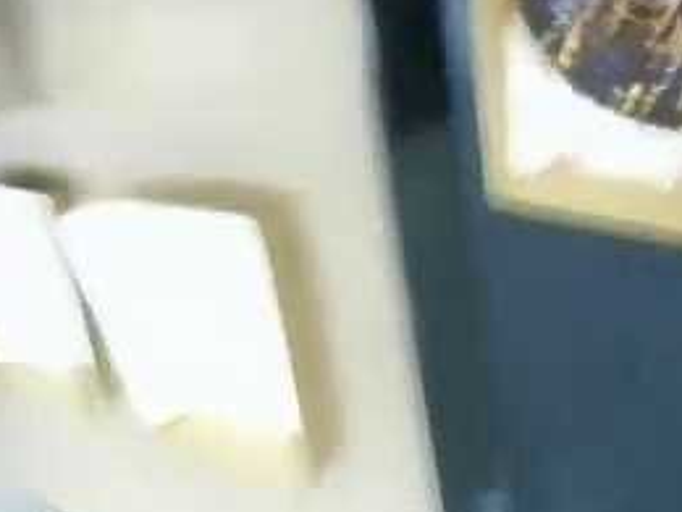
Tell me the distance from the viewpoint to point (651, 17).
A: 244 mm B: 489 mm
A
How far off is point (594, 27) from point (594, 14) in mm?
4 mm
Calculate the distance from point (150, 400) to point (651, 17).
A: 227 mm B: 393 mm
B
